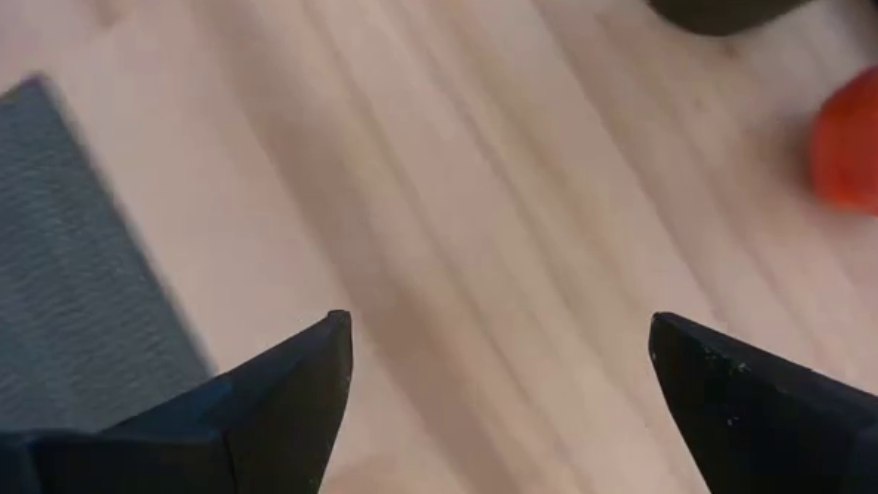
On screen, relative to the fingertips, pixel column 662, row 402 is lower.
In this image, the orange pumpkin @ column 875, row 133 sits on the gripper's right.
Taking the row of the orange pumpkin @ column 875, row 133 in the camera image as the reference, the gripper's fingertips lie below it.
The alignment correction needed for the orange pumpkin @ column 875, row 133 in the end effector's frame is 142 millimetres right and 34 millimetres up.
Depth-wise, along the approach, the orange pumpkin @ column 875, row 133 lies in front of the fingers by 83 millimetres.
